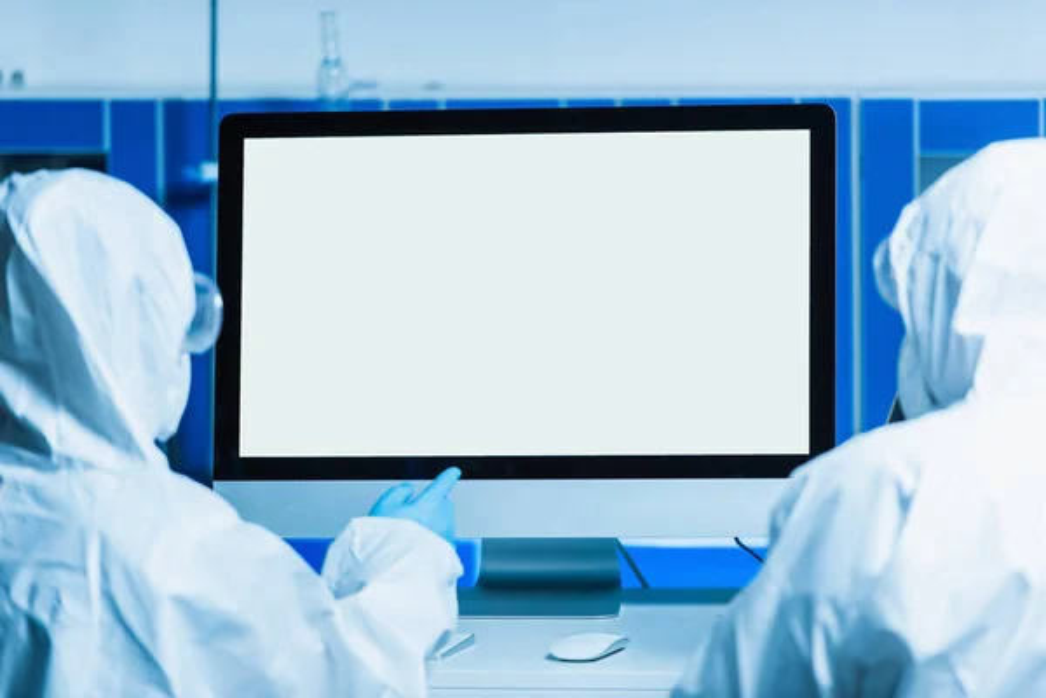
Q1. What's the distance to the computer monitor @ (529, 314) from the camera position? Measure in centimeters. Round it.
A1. 191 centimeters

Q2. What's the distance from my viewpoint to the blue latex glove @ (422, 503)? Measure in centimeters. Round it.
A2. 182 centimeters

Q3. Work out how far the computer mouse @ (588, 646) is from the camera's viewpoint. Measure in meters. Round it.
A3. 1.74 meters

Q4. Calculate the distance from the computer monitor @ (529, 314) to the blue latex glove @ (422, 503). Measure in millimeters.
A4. 241 millimeters

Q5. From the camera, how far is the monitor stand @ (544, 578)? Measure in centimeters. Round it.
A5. 199 centimeters

